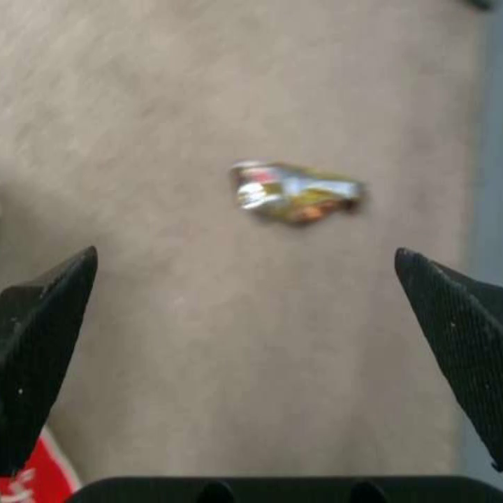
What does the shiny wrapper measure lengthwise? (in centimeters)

19 cm

